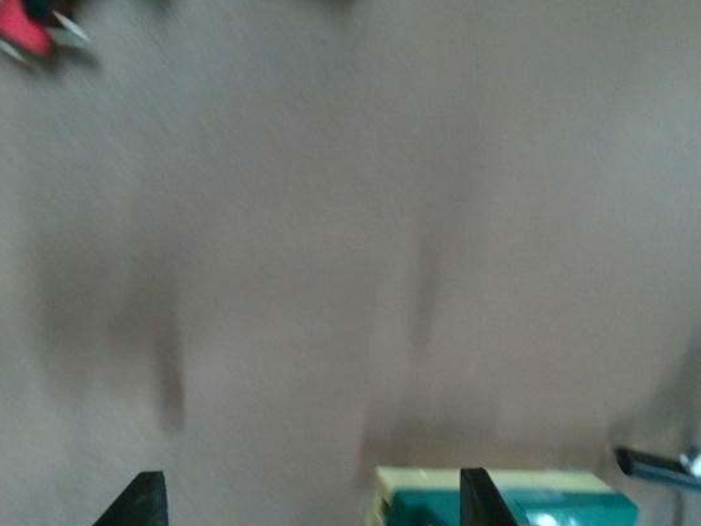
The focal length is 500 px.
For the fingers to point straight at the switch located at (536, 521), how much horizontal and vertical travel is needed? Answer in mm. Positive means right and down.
(89, 37)
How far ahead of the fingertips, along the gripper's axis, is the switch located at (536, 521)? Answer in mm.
35
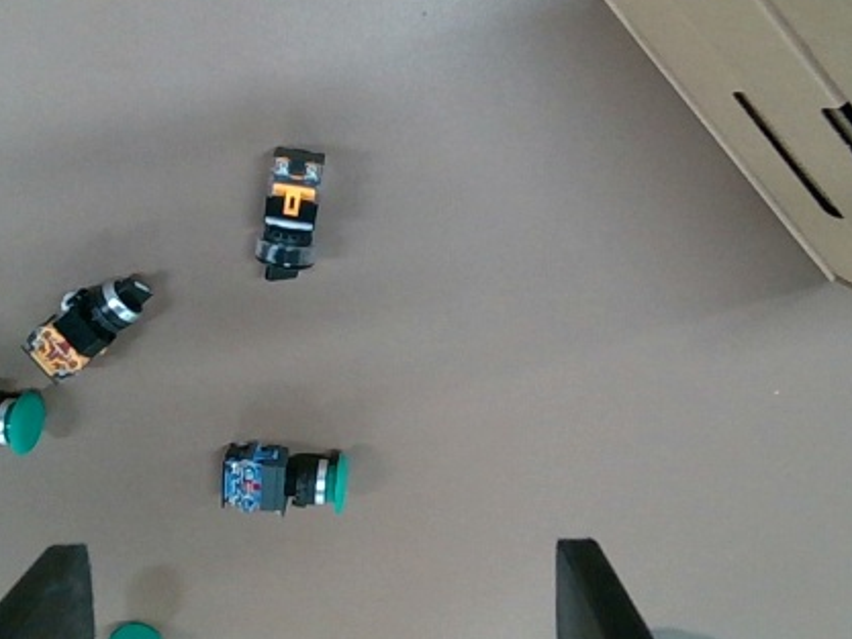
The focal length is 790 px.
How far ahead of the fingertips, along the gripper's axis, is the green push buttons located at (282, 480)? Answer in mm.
324
